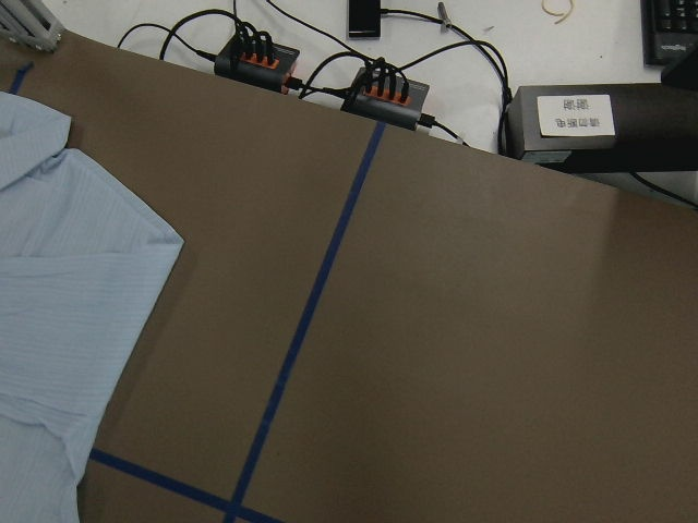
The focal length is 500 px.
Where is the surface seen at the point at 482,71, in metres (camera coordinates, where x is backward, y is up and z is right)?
(-0.649, 0.243, 0.170)

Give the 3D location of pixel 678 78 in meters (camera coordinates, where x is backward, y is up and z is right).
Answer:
(-0.475, 0.172, 0.311)

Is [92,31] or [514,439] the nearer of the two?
[514,439]

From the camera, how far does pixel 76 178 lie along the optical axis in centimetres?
52.9

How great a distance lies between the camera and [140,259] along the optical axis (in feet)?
1.620

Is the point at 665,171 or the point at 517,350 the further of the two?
the point at 665,171

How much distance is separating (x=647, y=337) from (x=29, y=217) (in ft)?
2.038

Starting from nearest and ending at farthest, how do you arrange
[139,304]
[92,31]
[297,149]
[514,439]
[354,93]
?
1. [514,439]
2. [139,304]
3. [297,149]
4. [354,93]
5. [92,31]

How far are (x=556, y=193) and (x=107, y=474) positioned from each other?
0.503m

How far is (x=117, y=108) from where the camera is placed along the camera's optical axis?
0.548 metres

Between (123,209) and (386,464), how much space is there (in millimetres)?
361

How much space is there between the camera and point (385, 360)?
47.2 centimetres

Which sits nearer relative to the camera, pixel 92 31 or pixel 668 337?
pixel 668 337

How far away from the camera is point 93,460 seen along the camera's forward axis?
18.24 inches

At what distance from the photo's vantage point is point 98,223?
20.37 inches

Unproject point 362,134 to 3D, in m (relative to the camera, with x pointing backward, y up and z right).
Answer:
(-0.526, 0.131, 0.013)

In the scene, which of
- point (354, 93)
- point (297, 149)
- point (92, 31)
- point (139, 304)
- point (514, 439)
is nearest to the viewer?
point (514, 439)

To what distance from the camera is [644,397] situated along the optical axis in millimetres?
453

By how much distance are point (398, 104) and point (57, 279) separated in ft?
1.386

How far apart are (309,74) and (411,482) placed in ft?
1.647

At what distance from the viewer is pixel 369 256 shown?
1.627 feet

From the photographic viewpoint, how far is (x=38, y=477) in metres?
0.459

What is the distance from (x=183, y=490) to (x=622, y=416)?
39.9 cm
